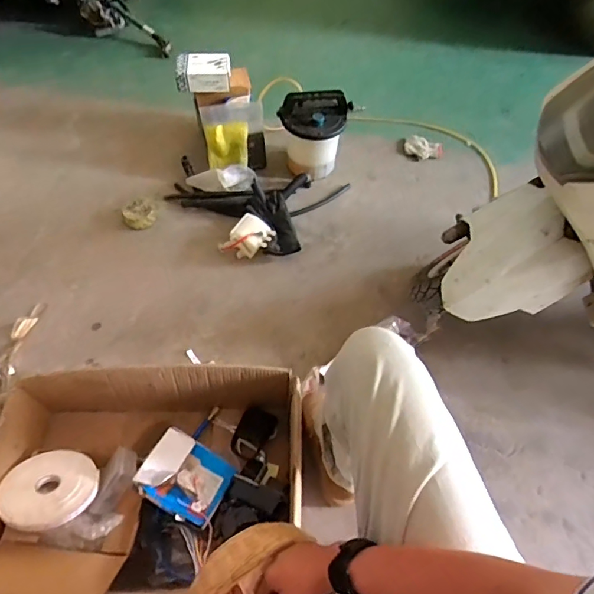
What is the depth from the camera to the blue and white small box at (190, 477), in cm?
87.9
